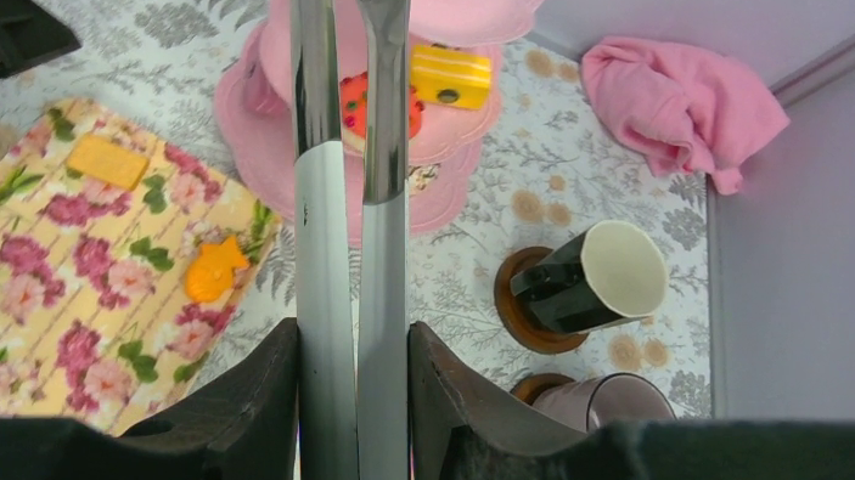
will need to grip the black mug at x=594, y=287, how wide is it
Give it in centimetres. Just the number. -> 7.4
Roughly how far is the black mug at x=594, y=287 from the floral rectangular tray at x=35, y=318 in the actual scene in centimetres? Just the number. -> 42.0
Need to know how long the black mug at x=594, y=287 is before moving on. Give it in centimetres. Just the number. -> 11.7
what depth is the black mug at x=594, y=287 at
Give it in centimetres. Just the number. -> 40.0
